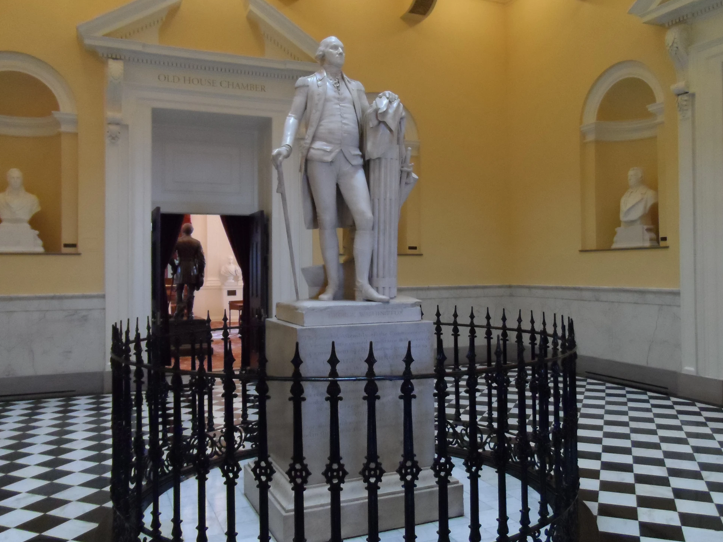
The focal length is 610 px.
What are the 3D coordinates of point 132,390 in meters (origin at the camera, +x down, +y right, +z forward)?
(1.57, -3.02, 8.11)

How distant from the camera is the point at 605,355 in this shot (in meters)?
8.00

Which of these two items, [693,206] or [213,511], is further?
[693,206]

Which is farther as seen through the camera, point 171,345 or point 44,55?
point 171,345

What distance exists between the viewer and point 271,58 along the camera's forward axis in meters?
8.11

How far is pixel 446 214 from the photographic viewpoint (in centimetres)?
942

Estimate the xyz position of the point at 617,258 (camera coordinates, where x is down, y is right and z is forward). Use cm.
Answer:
(-16, 330, 784)

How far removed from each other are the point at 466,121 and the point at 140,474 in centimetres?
783

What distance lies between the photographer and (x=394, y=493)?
3411 mm

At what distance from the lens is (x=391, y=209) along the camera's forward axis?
12.8ft

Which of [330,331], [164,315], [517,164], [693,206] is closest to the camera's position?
[330,331]

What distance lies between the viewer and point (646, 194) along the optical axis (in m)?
7.74

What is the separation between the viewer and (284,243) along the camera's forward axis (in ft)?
27.1

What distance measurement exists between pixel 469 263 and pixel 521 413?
6.63m

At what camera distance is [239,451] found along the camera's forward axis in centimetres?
475

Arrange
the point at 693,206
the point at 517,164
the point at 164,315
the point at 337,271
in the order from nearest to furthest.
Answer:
the point at 337,271 → the point at 693,206 → the point at 164,315 → the point at 517,164

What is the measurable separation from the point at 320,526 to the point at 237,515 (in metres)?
0.64

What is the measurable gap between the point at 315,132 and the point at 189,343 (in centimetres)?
733

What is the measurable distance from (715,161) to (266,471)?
5.97 metres

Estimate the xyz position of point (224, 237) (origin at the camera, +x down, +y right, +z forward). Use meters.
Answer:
(-0.89, -3.56, 15.93)

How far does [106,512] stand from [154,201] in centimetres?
546

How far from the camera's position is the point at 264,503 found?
2695 millimetres

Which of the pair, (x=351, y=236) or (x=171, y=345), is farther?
(x=171, y=345)
